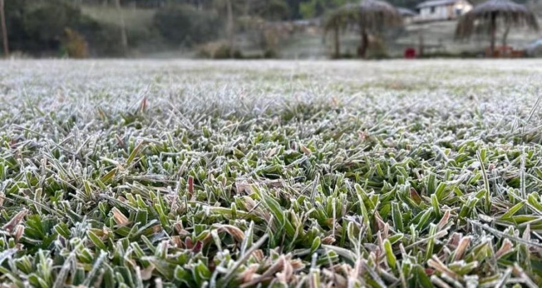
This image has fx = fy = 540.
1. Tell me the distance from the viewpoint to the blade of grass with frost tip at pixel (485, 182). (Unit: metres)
0.431 meters.
